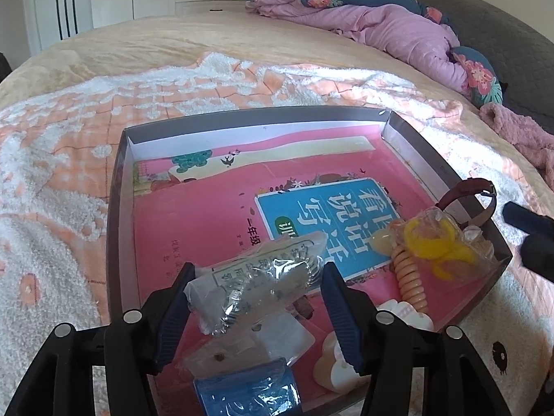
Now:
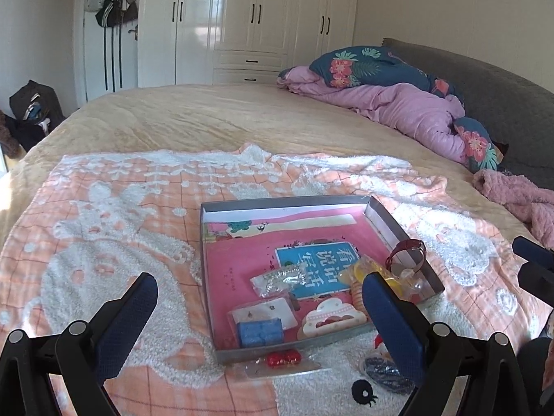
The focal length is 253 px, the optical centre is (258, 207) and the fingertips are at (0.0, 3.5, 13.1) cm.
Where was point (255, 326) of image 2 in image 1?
[237, 392]
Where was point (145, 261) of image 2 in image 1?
[42, 245]
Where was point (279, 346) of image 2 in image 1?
out of view
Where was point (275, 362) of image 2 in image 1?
out of view
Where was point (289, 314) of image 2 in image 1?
[298, 332]
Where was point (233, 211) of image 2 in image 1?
[180, 137]
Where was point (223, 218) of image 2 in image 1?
[165, 151]
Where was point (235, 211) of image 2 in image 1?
[183, 137]
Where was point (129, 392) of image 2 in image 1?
out of view
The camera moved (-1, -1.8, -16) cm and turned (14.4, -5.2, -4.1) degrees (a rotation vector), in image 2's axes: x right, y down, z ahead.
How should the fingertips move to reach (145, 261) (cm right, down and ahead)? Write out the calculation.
Match in image 1: (42, 245)
Lens distortion: too large to triangulate
Depth ~ 30.9 cm
Right of the camera ~ -15.0 cm
Down from the camera ~ 7.3 cm
From the fingertips = (right, down, depth) - fingertips = (-15.0, 7.3, 30.9) - (0.0, 3.5, 13.1) = (-15.0, 3.8, 17.8) cm
If I closed now, would that point be between the fingertips? no
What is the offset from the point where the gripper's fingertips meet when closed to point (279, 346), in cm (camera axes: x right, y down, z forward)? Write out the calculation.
Match in image 1: out of view, so can't triangulate
Depth ~ 20.8 cm
Right of the camera ~ 2.0 cm
Down from the camera ~ 12.9 cm
From the fingertips = (right, down, depth) - fingertips = (2.0, 12.9, 20.8) - (0.0, 3.5, 13.1) = (2.0, 9.4, 7.7) cm
If I closed now, would that point be between the fingertips? no
